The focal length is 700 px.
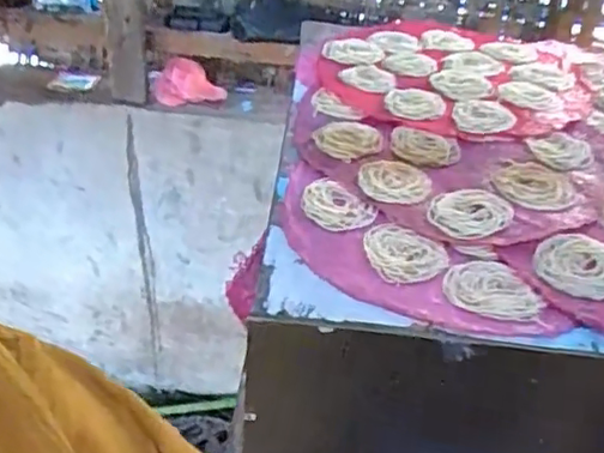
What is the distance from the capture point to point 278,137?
118.8cm

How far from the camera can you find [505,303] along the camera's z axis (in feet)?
1.889

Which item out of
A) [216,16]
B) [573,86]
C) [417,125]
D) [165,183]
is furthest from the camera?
[165,183]

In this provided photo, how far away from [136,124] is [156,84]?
0.266 ft

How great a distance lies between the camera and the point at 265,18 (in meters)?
1.167

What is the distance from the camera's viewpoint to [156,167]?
129.4 centimetres

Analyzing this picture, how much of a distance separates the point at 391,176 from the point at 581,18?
0.699m

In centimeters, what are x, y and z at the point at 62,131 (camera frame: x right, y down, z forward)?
(-43.1, -17.2, 125.6)

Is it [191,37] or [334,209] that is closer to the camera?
[334,209]

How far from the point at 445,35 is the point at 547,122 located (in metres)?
0.251

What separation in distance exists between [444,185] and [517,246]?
109 mm

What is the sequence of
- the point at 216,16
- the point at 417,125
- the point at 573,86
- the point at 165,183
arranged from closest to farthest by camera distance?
the point at 417,125 → the point at 573,86 → the point at 216,16 → the point at 165,183

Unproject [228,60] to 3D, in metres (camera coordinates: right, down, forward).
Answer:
(-0.132, -0.296, 1.250)

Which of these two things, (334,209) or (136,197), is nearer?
(334,209)

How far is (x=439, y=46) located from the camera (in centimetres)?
96.1

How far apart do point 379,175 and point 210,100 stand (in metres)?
0.606

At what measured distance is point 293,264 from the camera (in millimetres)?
597

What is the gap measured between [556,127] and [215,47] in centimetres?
64.8

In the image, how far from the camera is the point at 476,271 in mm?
604

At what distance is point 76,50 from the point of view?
1.278 metres

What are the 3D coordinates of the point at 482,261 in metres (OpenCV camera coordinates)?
(0.156, 0.031, 0.611)

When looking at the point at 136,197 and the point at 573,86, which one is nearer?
the point at 573,86

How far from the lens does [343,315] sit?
1.813 ft
